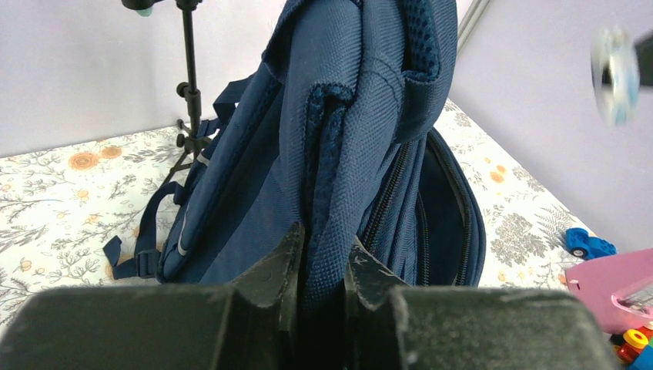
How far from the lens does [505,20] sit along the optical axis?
78.6 cm

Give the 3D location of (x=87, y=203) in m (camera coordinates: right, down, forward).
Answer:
(-0.352, 0.021, 0.478)

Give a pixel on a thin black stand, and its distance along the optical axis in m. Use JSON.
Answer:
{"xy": [189, 92], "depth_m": 0.449}

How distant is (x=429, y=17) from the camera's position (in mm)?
102

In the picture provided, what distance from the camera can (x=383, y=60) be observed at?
0.096 meters

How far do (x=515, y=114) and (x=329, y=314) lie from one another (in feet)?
2.977

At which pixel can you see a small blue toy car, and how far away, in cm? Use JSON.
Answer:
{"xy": [586, 243], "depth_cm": 66.9}

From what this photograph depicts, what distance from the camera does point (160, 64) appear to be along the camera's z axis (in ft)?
1.673

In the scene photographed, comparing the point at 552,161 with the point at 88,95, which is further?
the point at 552,161

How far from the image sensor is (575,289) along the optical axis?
0.602 metres

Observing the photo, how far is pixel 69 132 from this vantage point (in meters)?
0.514

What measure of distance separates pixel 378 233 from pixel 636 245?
0.856 metres

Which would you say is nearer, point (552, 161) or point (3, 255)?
point (3, 255)

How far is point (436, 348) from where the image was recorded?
3.0cm

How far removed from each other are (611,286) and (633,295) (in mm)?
30

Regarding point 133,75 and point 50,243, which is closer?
point 50,243

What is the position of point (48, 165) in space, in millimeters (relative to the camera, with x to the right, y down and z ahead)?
(-427, -35, 499)

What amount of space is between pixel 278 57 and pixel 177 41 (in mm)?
459

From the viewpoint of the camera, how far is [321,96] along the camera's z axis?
94mm
